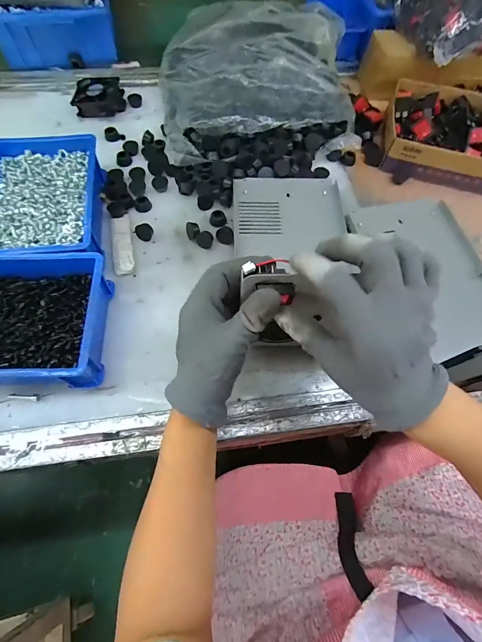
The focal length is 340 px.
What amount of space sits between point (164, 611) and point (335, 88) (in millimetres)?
692

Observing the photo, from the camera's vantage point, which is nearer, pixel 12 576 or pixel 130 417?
pixel 130 417

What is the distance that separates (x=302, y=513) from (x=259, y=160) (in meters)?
0.520

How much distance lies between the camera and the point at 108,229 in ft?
1.559

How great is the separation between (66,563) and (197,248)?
1059 mm

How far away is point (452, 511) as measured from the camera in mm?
436

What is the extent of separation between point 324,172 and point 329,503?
49.5 cm

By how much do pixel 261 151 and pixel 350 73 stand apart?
12.99 inches

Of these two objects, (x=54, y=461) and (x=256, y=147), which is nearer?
(x=54, y=461)

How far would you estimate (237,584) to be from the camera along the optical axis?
413 mm

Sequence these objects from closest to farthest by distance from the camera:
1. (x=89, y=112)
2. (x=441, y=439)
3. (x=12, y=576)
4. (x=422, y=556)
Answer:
(x=441, y=439), (x=422, y=556), (x=89, y=112), (x=12, y=576)

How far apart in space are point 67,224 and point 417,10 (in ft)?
2.079

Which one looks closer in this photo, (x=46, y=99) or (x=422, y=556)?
(x=422, y=556)

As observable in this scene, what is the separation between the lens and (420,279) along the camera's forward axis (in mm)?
218

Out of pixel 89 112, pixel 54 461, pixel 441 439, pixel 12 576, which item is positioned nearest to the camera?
pixel 441 439

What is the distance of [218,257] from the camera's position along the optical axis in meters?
0.471

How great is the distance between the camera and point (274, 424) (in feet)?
1.248

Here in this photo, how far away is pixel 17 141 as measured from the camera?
468 mm

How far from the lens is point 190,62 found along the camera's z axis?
0.551 metres

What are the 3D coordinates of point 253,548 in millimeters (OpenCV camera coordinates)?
(16, 292, 431)

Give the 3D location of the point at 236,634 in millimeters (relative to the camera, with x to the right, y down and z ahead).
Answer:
(-5, 342, 367)

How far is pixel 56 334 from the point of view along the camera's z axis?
385 millimetres

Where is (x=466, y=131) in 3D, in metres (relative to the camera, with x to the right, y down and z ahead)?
(0.353, -0.297, 0.527)
